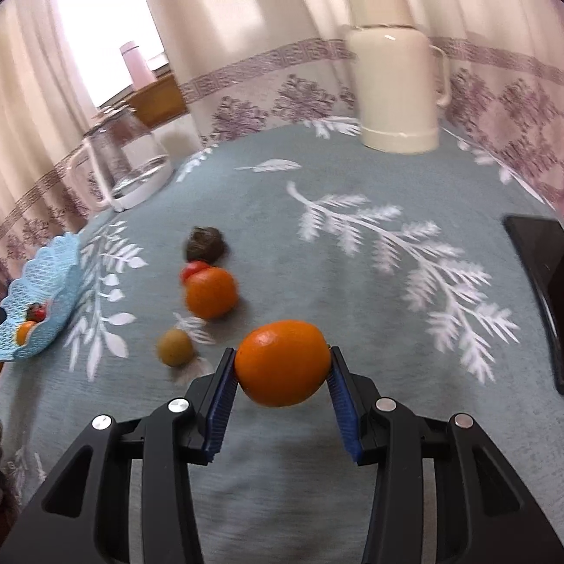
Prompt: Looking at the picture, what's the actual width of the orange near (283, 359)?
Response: 1.5 inches, roughly.

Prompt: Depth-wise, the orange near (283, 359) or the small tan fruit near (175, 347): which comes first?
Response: The orange, by the look of it.

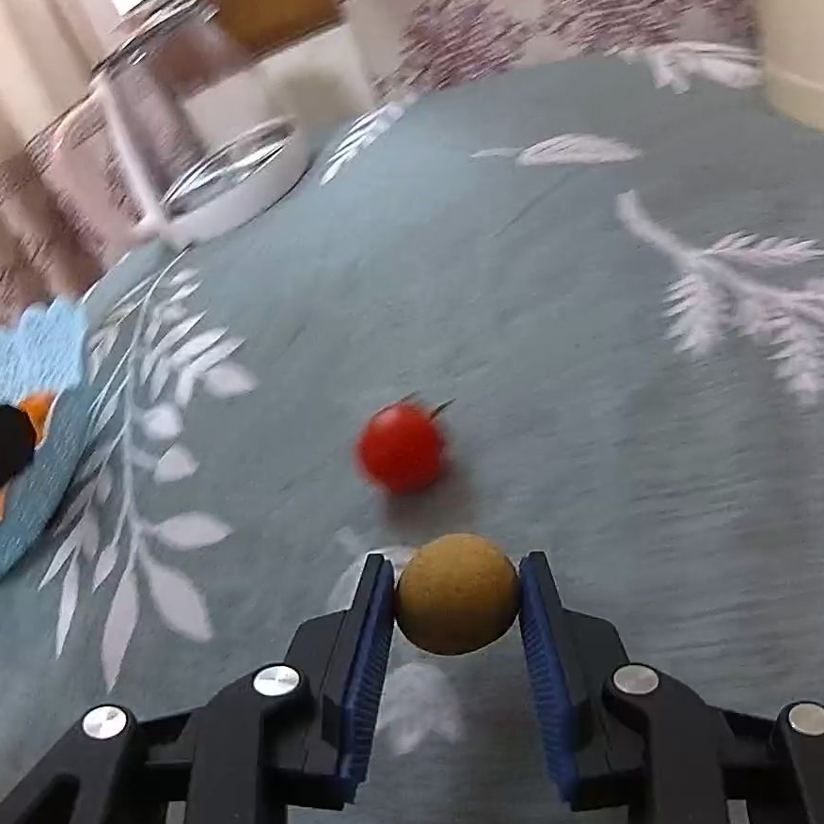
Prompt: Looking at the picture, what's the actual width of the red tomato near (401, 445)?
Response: 1.1 inches, roughly.

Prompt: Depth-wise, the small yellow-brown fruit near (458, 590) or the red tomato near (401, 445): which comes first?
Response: The small yellow-brown fruit, by the look of it.

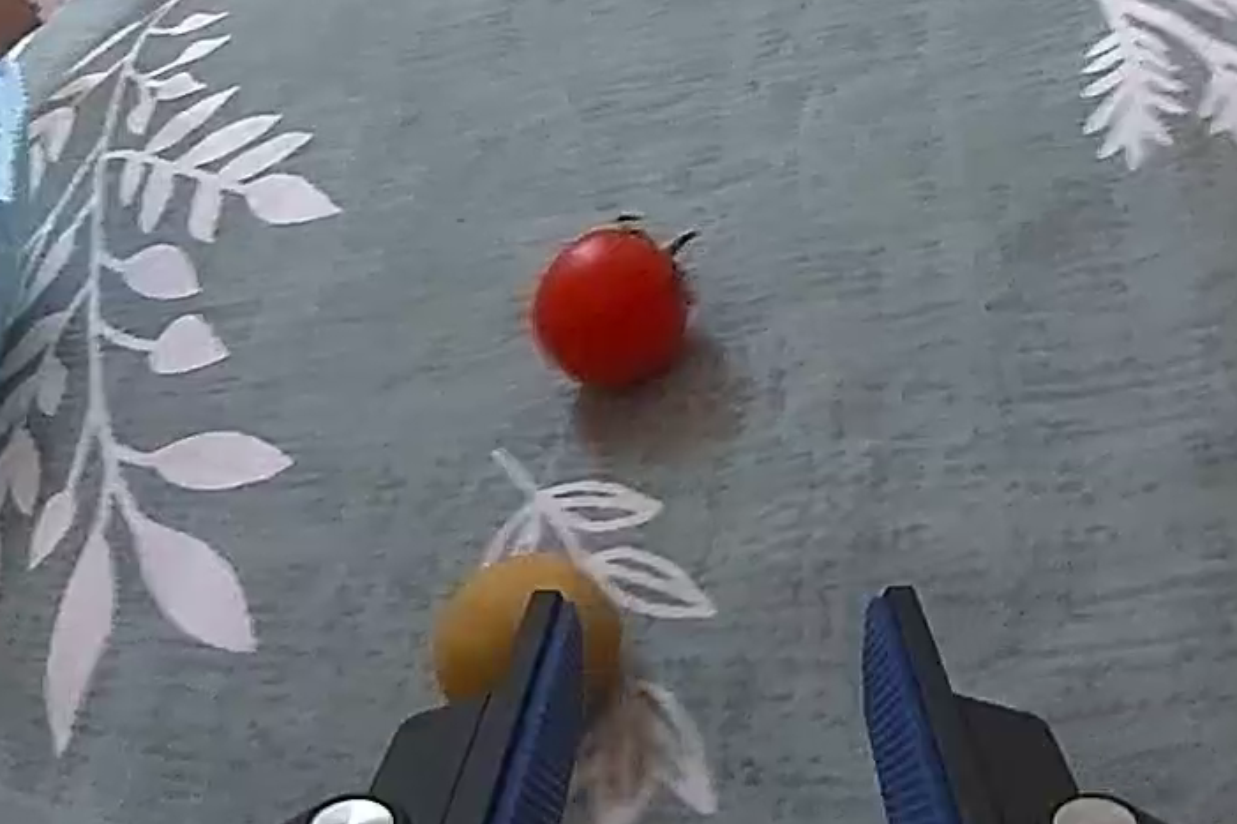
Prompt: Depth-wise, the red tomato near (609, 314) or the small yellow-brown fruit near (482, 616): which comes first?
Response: The small yellow-brown fruit, by the look of it.

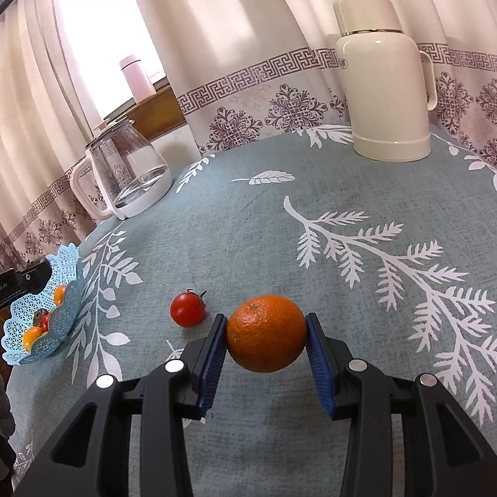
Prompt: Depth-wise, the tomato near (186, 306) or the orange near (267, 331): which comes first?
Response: The orange, by the look of it.

